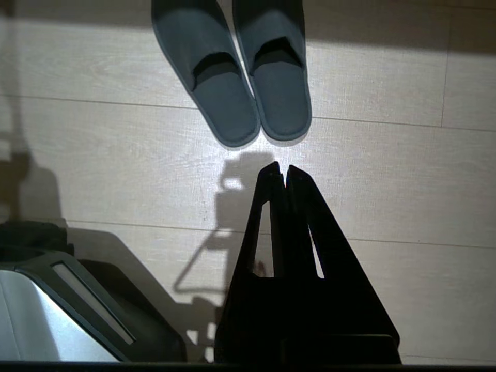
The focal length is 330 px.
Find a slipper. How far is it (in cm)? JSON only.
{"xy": [191, 30], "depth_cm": 47.3}
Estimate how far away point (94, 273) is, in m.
0.55
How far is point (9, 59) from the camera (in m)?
0.53
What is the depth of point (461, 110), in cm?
55.5
